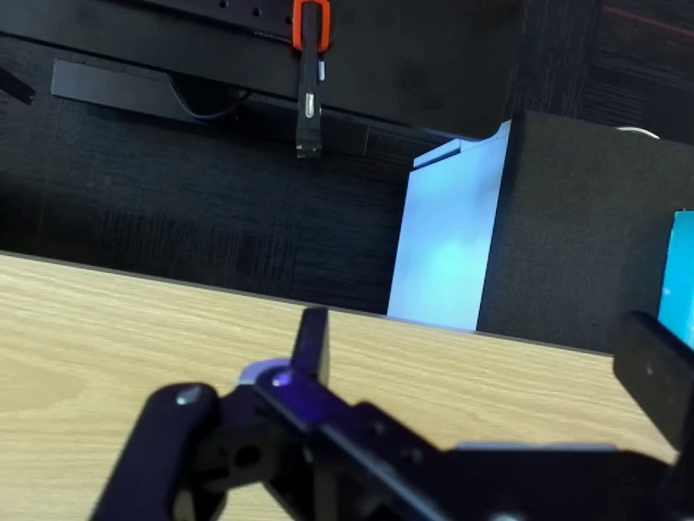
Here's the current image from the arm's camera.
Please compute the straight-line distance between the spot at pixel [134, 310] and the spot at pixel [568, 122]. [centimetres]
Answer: 57.1 centimeters.
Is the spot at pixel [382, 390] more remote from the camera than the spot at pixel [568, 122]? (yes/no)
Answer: No.
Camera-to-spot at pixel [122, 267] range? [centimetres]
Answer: 117.2 centimeters.
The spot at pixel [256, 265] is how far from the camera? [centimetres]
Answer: 120.8 centimeters.
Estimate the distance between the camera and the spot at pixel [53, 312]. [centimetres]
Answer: 40.4 centimeters.
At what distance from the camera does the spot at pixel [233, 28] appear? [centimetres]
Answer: 43.2 centimeters.
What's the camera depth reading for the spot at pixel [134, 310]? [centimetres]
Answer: 41.3 centimeters.
